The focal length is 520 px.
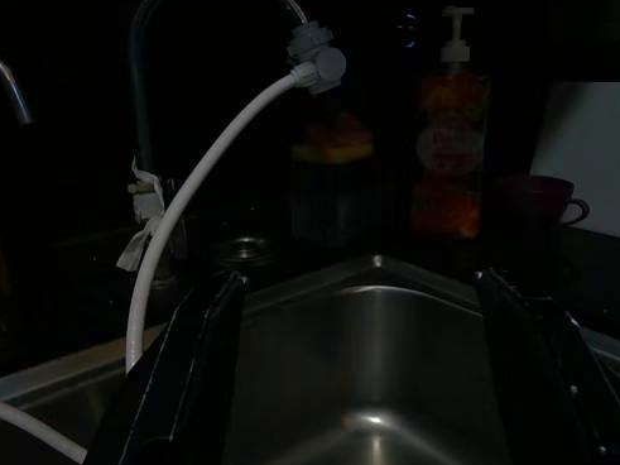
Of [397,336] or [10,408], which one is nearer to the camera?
[10,408]

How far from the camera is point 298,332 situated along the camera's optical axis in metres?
0.526

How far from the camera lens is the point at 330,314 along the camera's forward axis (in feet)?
1.791

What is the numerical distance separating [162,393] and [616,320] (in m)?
0.476

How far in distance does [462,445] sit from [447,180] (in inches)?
11.74

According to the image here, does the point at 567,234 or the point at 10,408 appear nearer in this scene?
the point at 10,408

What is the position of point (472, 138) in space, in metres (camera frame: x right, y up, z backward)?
(0.189, 0.110, -0.582)

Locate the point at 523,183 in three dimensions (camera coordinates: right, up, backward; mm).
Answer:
(283, 65, -662)

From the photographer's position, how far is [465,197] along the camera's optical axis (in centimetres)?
60.3

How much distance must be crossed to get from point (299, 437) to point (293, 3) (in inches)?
17.38

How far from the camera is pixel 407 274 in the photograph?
58.6cm

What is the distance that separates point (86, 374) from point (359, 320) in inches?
11.05

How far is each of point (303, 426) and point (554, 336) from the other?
0.521 metres

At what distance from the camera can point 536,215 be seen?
60.6cm

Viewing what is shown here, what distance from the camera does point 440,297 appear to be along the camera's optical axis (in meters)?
0.548

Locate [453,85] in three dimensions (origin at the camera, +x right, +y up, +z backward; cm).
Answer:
(16.4, 16.9, -57.2)

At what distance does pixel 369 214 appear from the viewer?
0.626 meters

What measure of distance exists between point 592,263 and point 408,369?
0.787 ft

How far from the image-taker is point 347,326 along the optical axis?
559mm

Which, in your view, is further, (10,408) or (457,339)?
(457,339)

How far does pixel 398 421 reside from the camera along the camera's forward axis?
0.583 m
